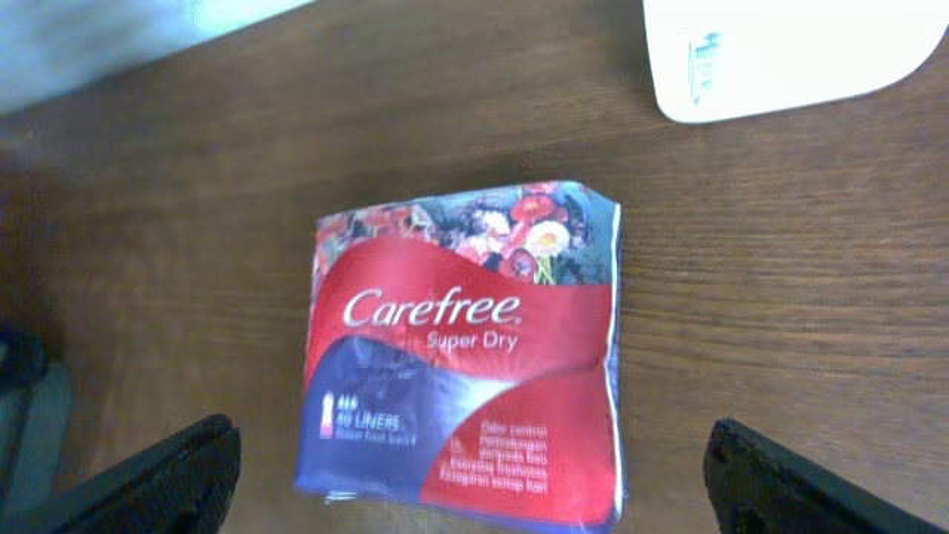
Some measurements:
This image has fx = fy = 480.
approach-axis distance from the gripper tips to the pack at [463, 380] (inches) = 2.5
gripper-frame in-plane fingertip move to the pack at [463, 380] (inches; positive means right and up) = (-0.1, -1.4)
